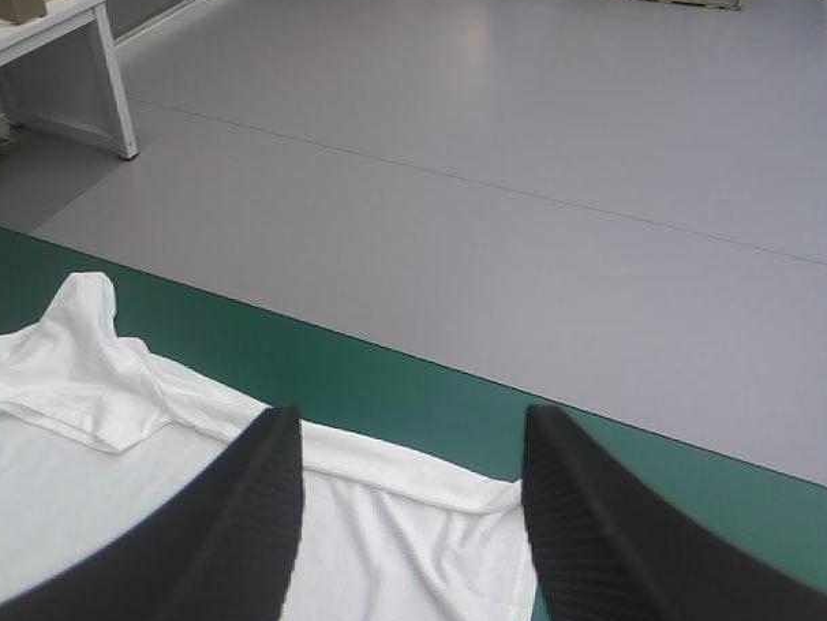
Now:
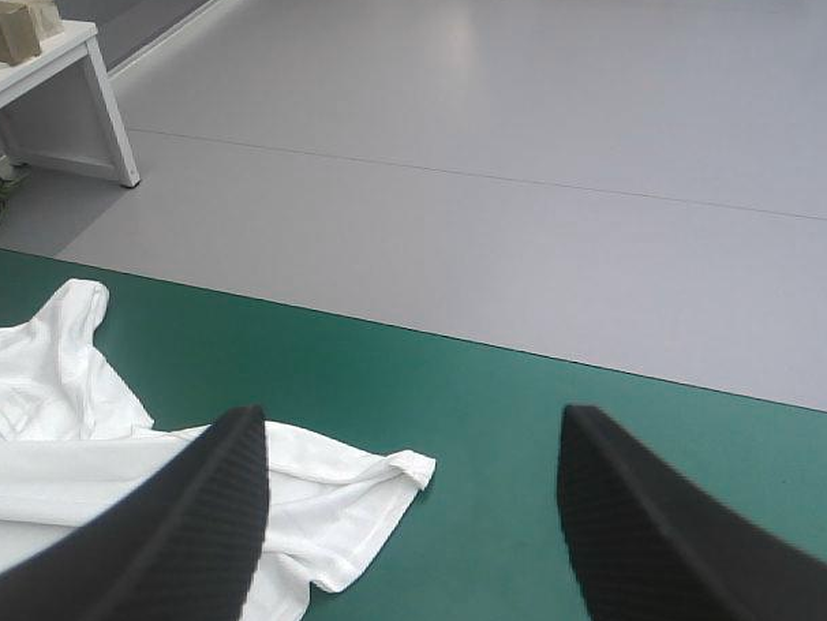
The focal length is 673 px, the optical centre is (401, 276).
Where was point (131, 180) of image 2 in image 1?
[128, 152]
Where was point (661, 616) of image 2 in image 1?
on the gripper
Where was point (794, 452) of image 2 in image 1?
[780, 522]
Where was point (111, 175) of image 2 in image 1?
[108, 145]
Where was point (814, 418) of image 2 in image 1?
[802, 486]
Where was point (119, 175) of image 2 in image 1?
[116, 146]
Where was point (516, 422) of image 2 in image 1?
[495, 461]
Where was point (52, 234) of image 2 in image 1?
[42, 199]
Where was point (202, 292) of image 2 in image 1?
[183, 289]
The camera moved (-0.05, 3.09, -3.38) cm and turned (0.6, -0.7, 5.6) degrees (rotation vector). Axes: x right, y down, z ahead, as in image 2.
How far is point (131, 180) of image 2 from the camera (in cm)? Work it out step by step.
Match in image 1: (128, 152)
Lens distortion: small
Without the rotation = (128, 152) rotated by (-0.6, 0.7, -5.6) degrees = (128, 186)
Parallax in y = 186 - 180 = 6 px, too small to triangulate
Depth: about 258.7 cm
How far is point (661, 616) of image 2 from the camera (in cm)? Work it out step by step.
Match in image 1: it moves with the camera, so can't triangulate
Depth: about 7.9 cm
